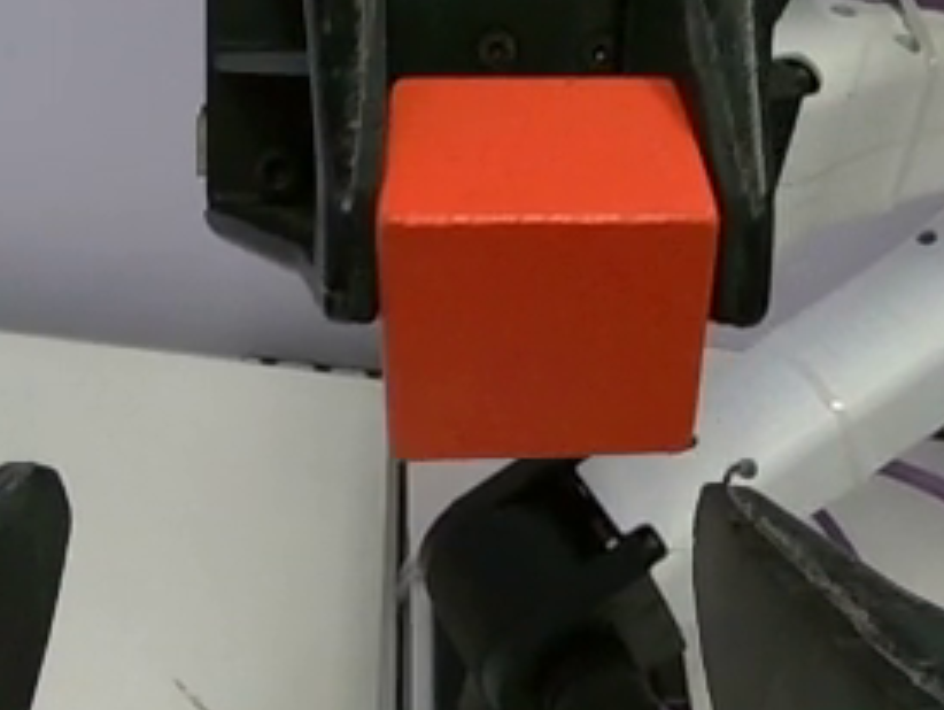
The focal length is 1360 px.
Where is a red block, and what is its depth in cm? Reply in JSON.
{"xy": [549, 201], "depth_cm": 12.2}
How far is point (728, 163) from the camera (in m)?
0.132
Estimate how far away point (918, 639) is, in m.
0.097
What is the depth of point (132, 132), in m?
0.690
